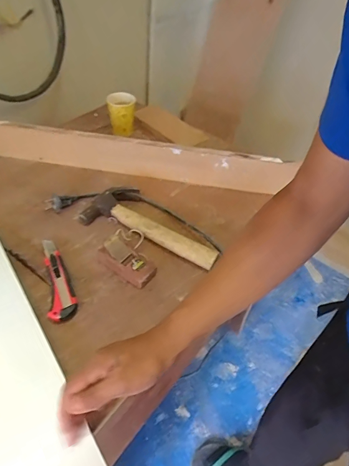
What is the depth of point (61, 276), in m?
0.61
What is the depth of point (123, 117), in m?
0.89
